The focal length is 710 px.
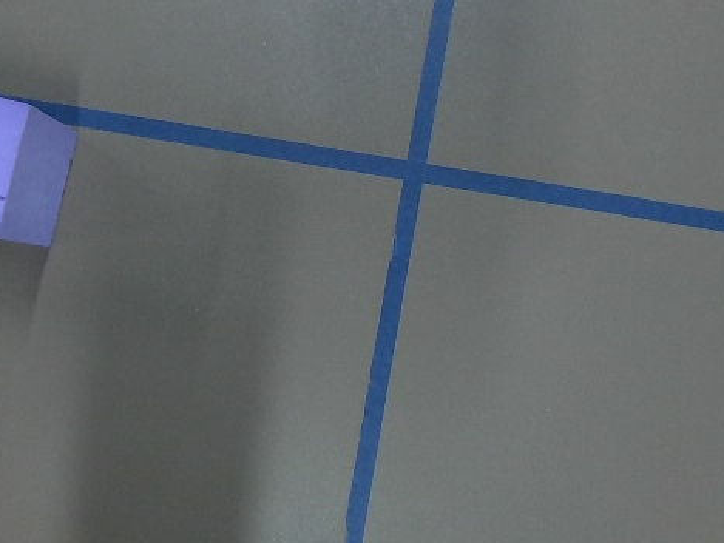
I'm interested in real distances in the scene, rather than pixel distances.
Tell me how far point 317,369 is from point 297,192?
3.61 inches

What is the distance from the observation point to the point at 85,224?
1.175 feet

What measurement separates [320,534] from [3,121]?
248mm

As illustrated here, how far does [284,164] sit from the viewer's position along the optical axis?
1.200 ft

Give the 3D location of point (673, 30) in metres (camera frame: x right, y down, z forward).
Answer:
(0.161, -0.125, 0.380)

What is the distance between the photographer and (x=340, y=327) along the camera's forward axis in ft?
1.197

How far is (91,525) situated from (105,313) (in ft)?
0.354

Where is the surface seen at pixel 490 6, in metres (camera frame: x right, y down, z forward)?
(0.066, -0.137, 0.375)

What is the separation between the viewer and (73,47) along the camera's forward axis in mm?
361

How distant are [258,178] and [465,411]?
0.159 metres

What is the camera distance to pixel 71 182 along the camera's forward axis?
14.11 inches

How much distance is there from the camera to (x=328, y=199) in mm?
367

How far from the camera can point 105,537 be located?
1.162ft

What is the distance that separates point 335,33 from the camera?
36.9cm

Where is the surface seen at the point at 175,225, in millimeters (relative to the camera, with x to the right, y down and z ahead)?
(-96, -23, 361)

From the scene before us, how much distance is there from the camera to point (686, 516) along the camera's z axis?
0.372m

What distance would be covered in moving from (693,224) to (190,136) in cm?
26.2

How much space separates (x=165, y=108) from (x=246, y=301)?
0.108m
